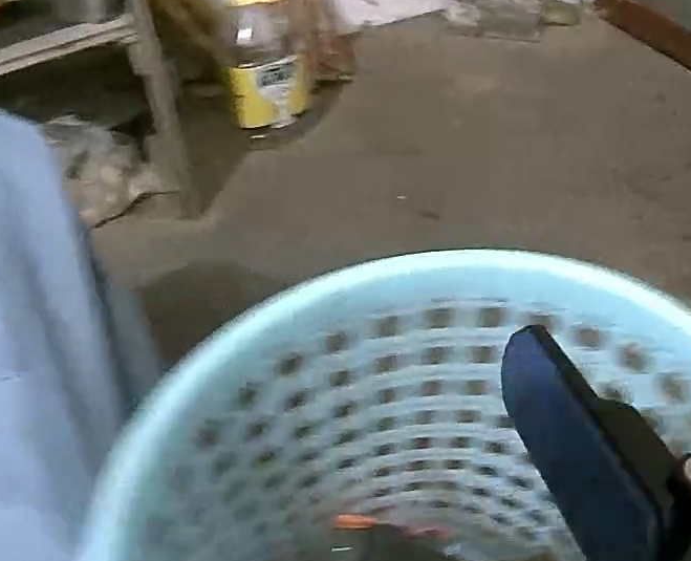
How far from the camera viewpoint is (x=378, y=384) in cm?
30.6

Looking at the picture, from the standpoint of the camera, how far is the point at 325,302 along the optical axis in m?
0.261

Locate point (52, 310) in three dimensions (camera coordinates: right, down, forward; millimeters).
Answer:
(-153, 20, 320)

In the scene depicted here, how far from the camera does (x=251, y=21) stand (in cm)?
109.0

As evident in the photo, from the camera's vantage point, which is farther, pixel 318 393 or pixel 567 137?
pixel 567 137

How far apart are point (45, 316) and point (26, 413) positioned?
77mm

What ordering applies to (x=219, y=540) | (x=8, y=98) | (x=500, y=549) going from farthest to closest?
(x=8, y=98) > (x=500, y=549) > (x=219, y=540)

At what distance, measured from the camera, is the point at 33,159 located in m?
0.413

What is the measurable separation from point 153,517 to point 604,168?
1.106 metres

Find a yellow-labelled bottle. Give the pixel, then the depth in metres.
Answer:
[267,59], 1.117 metres

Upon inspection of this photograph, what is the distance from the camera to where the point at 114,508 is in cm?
19.1

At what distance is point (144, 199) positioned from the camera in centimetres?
113.3

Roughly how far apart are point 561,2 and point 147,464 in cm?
170.3

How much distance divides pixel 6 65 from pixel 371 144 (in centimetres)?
67.9

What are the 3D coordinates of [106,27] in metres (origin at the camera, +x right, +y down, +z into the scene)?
(-0.345, -0.364, 0.843)

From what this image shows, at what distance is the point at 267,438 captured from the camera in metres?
0.284

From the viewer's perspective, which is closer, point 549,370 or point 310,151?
point 549,370

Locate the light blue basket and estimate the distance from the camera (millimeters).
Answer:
(231,400), 249 millimeters

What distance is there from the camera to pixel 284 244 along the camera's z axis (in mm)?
1046
